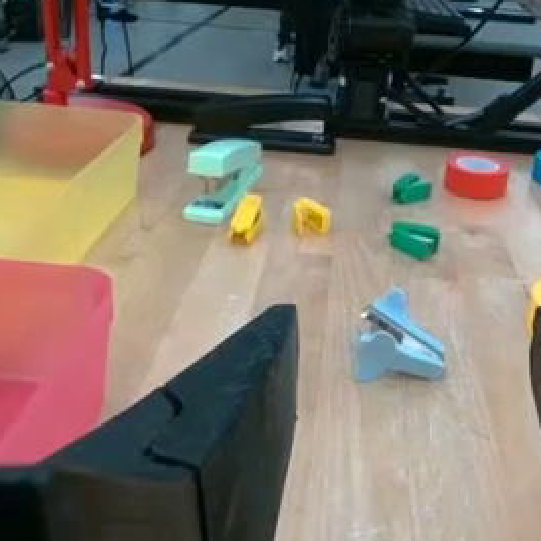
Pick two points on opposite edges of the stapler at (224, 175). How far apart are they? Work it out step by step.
Real size ≈ 6.9 cm
Endpoints: (221, 221), (228, 140)
Size in the image = √((228 − 221)² + (221 − 140)²) = 81 px
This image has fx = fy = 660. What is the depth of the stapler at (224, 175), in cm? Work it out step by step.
Distance from the camera = focal length × real size ÷ size in the image = 660 × 6.9 ÷ 81 = 56.2 cm
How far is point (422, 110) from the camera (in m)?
0.78
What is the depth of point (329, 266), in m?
0.48
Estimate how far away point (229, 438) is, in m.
0.07
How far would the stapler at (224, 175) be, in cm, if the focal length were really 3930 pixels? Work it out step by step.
Distance from the camera = focal length × real size ÷ size in the image = 3930 × 6.9 ÷ 81 = 334.8 cm
